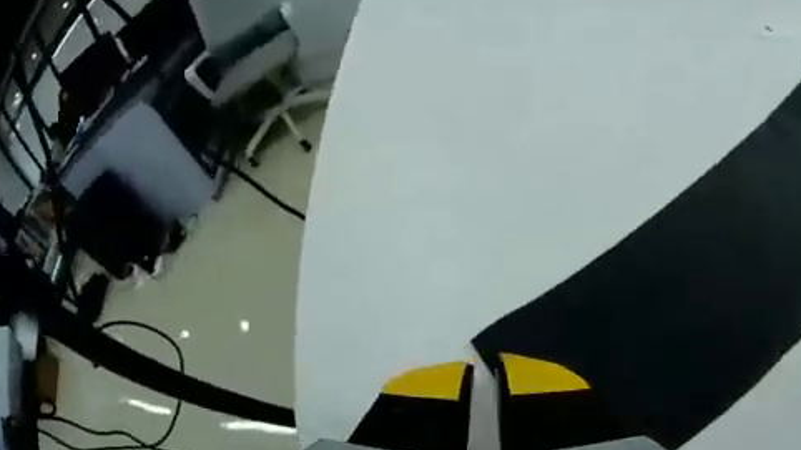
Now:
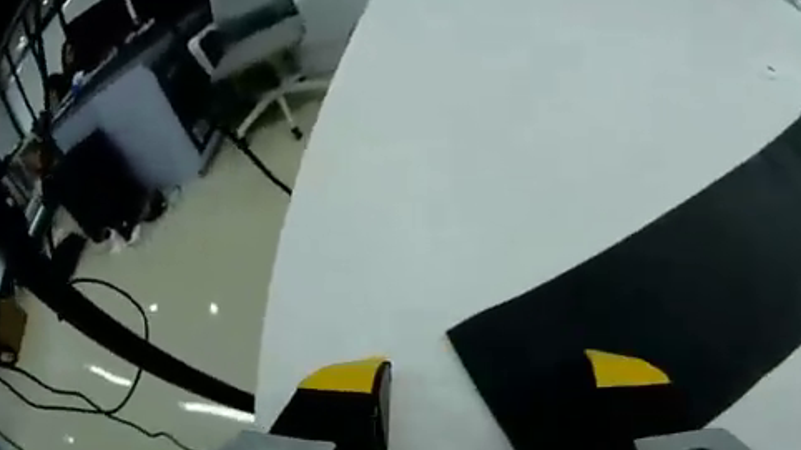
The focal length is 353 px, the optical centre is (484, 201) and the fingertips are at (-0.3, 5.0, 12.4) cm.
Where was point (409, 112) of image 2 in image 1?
[411, 120]
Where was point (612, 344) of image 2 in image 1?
[635, 335]
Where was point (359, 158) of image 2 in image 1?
[367, 174]
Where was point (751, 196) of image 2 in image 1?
[762, 168]
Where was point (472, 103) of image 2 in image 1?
[472, 103]
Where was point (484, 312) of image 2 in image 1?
[507, 316]
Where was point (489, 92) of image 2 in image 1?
[487, 89]
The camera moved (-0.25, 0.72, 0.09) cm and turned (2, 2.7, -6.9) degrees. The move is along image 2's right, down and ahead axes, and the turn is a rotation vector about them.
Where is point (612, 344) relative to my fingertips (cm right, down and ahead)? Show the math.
Match in image 1: (635, 335)
Lens distortion: too large to triangulate
Depth ≈ 12.9 cm
Right of the camera ≈ 5.2 cm
Down from the camera ≈ 5.8 cm
From the fingertips = (right, down, depth) − fingertips = (5.2, 5.8, 12.9) − (-0.3, 5.0, 12.4) = (5.5, 0.8, 0.5) cm
Is that point where the fingertips would close? no
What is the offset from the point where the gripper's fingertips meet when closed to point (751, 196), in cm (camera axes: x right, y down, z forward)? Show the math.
Match in image 1: (762, 168)
Lens distortion: too large to triangulate
Depth ≈ 17.5 cm
Right of the camera ≈ 16.9 cm
Down from the camera ≈ -0.3 cm
From the fingertips = (right, down, depth) − fingertips = (16.9, -0.3, 17.5) − (-0.3, 5.0, 12.4) = (17.2, -5.3, 5.1) cm
Is that point where the fingertips would close? no
